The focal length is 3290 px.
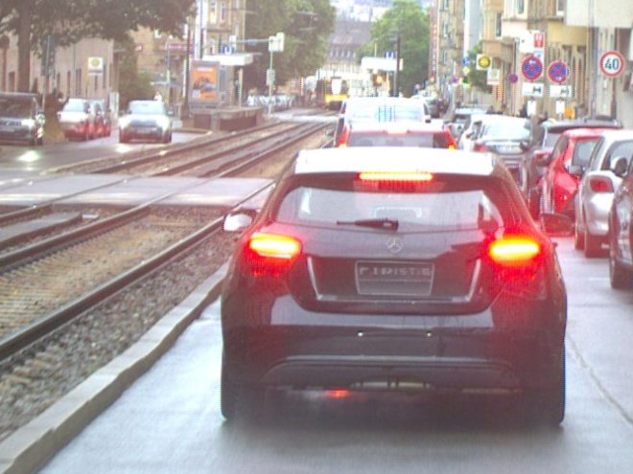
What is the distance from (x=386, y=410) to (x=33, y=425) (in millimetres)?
1757

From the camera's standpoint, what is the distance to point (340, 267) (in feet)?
52.5

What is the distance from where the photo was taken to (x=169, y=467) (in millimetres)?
14544

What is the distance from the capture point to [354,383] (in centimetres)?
1602

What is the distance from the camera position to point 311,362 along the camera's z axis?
52.3ft

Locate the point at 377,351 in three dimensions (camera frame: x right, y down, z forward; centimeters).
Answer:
(30, 55, 1596)

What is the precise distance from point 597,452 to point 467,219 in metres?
1.29

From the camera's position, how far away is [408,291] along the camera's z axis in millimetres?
15918

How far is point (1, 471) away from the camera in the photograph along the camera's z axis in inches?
550

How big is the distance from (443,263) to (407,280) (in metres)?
0.20

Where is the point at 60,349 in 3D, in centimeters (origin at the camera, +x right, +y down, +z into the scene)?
(-169, 73, 2175)

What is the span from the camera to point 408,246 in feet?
52.5

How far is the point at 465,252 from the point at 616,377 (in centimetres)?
396

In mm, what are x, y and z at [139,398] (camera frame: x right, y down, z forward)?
(-958, 871, 17849)

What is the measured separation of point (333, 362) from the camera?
16.0 m

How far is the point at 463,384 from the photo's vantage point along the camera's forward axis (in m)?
15.9

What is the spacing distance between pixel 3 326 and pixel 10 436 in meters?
8.69
